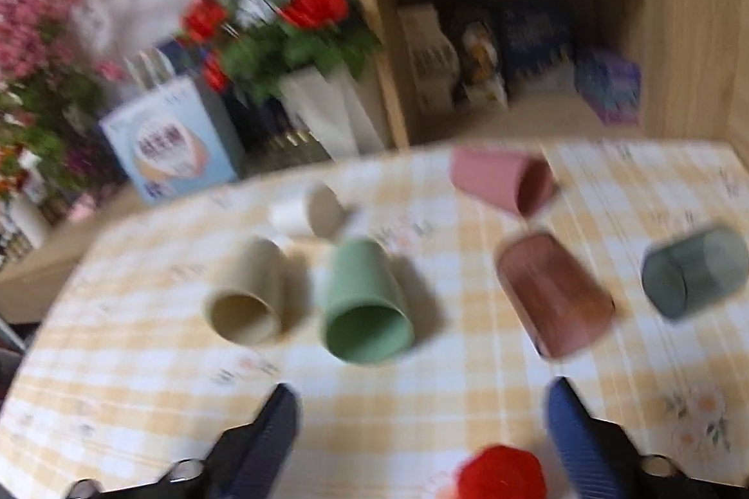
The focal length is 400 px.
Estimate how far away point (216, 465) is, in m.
0.070
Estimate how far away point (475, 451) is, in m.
0.266
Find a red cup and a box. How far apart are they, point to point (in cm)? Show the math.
Red cup: pixel (513, 181), depth ~ 38.6 cm
Box: pixel (173, 137), depth ~ 63.6 cm
Difference in the image plane ~ 61.0 cm
Depth difference = 63.6 - 38.6 = 25.0 cm
Distance = sqrt(difference in the image plane**2 + depth difference**2) = sqrt(61.0**2 + 25.0**2) = 65.9 cm
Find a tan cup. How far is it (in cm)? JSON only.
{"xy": [233, 288], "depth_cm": 32.9}
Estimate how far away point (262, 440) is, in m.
0.081
